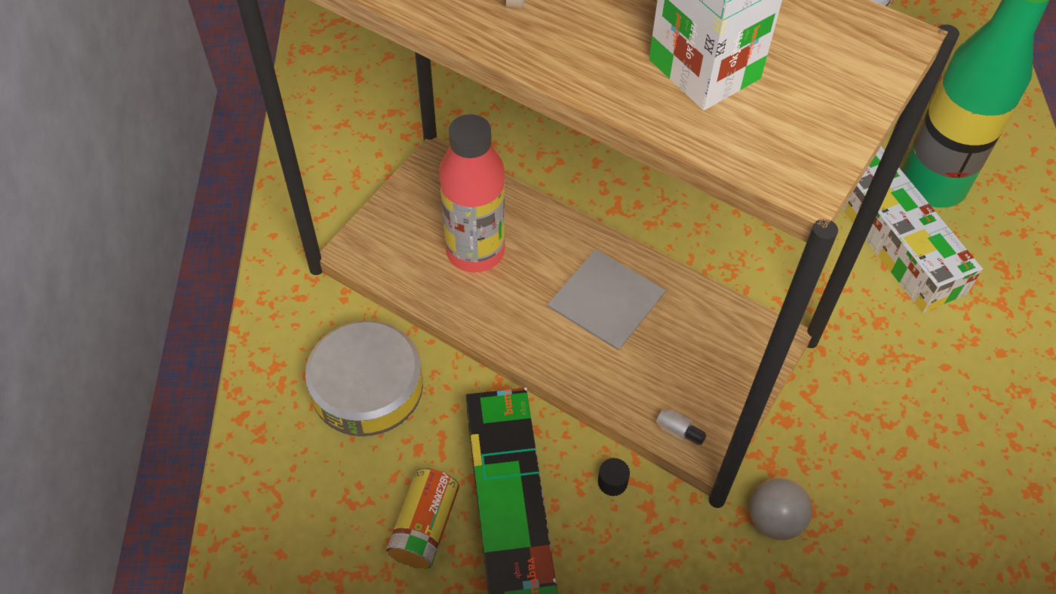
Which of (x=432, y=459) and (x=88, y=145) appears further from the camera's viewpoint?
(x=88, y=145)

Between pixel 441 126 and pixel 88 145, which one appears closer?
pixel 441 126

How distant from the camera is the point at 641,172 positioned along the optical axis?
0.954 meters

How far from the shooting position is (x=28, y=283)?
3.950 ft

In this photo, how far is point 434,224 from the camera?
0.900 metres

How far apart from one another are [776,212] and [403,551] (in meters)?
0.360

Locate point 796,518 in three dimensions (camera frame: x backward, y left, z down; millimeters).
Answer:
(-739, -182, 150)

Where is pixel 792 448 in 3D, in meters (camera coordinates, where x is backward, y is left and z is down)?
(-0.809, -0.197, 0.112)

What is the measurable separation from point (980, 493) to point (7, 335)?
0.959 meters

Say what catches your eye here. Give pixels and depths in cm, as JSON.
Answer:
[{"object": "ball", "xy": [781, 509], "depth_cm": 73.9}, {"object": "plug", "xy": [679, 427], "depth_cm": 78.3}]

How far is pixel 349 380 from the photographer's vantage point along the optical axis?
796 millimetres

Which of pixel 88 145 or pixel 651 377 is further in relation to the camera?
pixel 88 145

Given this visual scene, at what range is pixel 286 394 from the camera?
0.828 metres

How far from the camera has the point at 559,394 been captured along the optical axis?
81.4 centimetres

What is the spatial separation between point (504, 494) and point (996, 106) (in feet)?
1.561

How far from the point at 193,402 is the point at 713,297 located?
1.005 metres

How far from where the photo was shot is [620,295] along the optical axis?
860 millimetres

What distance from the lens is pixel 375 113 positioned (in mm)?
988
